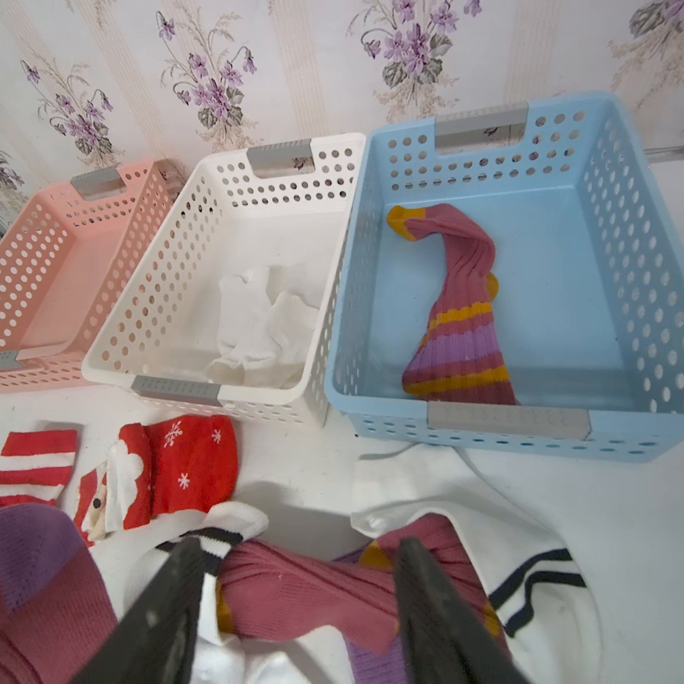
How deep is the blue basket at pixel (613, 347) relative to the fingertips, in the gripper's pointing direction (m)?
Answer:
0.199 m
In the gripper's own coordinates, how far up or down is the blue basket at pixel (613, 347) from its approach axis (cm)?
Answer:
Down by 4.8 cm
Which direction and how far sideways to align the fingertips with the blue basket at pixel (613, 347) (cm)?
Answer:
Right by 24.4 cm
